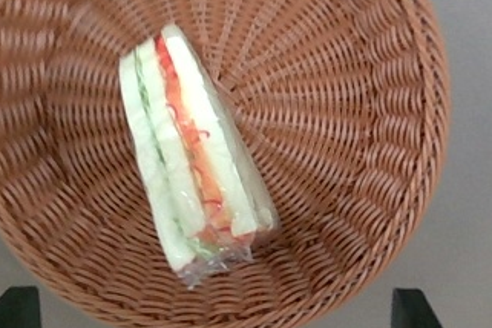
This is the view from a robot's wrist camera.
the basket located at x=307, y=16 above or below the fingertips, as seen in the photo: Above
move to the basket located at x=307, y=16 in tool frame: Right 0.041 metres / up 0.073 metres / forward 0.239 metres
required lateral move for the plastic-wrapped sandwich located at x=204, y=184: Left
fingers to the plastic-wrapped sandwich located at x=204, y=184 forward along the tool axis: 0.140 metres
